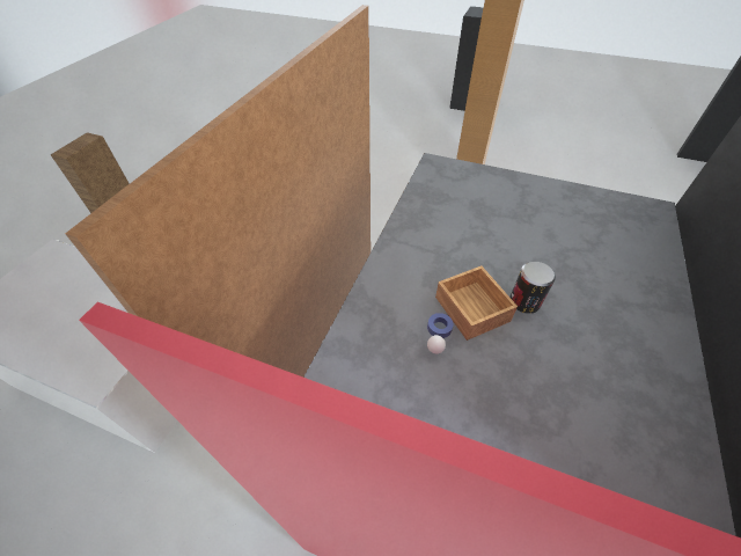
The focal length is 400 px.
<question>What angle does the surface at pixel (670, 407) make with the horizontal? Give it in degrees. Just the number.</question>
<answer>0</answer>
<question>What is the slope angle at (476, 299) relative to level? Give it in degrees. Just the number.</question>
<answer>0</answer>
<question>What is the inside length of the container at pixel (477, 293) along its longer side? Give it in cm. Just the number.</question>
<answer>12.3</answer>
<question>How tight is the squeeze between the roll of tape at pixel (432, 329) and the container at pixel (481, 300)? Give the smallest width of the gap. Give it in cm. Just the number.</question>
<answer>0.9</answer>
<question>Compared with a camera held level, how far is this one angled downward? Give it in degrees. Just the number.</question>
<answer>49</answer>
